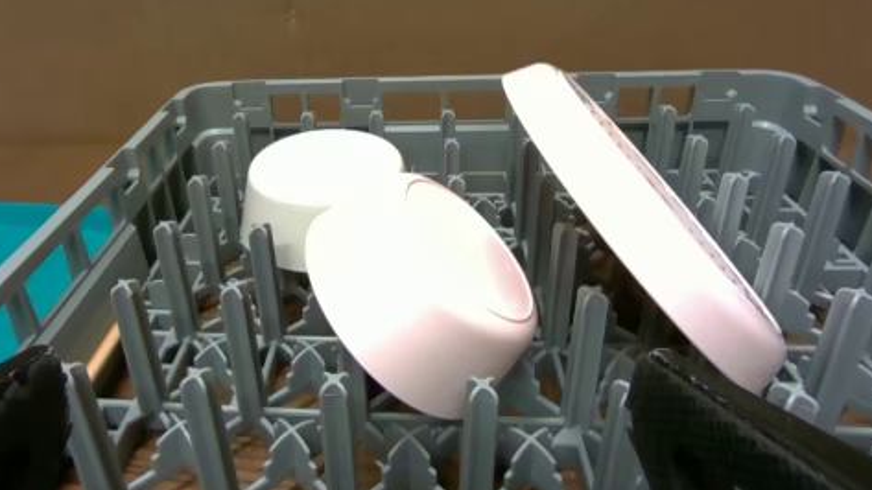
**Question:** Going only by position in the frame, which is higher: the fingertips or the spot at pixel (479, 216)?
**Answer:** The spot at pixel (479, 216)

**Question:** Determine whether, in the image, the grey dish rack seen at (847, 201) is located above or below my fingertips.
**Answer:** Above

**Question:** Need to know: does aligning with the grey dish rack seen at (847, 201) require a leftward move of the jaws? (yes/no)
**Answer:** No

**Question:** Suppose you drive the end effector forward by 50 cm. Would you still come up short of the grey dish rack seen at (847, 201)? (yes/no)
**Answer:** No

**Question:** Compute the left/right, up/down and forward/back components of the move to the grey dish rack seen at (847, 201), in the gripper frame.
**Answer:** Right 32.8 cm, down 11.5 cm, forward 27.6 cm

